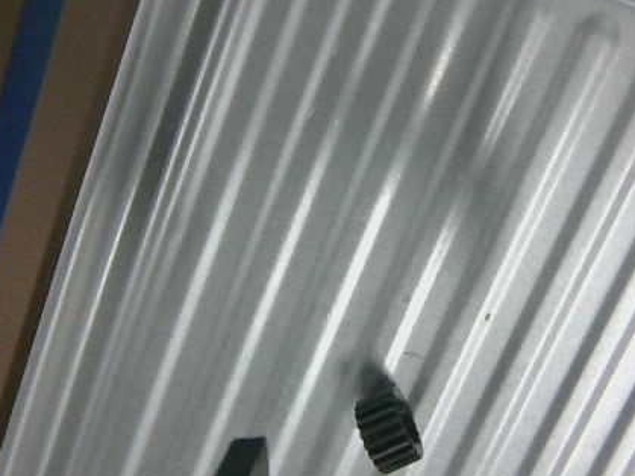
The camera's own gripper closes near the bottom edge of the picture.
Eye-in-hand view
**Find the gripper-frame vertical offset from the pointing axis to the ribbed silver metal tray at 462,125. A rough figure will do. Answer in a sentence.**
It's 8 centimetres up in the gripper's frame.

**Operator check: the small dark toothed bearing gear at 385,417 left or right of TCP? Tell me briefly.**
The small dark toothed bearing gear at 385,417? left.

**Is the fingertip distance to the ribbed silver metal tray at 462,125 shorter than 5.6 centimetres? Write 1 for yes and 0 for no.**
0

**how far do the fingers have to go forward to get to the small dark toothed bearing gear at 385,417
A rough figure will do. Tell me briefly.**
Close to 3 centimetres.

